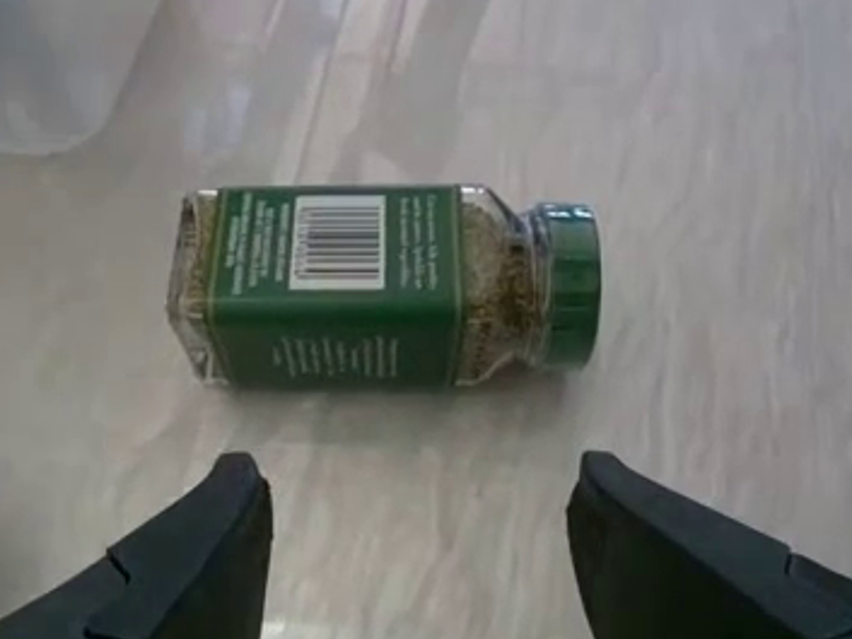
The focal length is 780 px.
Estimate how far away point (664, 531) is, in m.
0.079
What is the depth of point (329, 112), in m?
0.276
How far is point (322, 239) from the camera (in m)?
0.196
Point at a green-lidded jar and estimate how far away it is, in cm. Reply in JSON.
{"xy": [387, 288], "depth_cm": 19.0}
